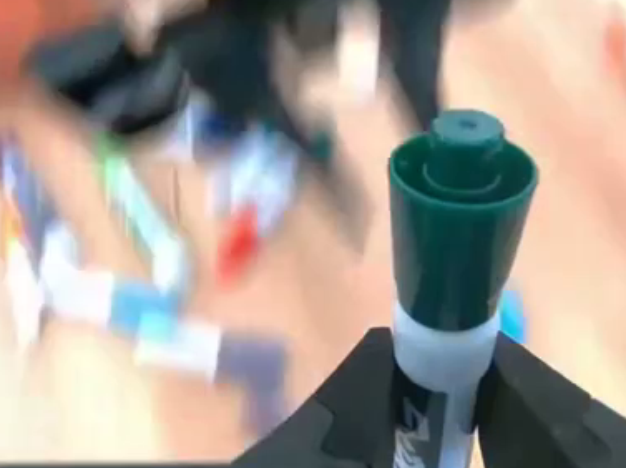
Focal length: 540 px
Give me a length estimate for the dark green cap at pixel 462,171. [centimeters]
around 3.0cm
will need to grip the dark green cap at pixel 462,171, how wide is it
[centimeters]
around 1.7cm
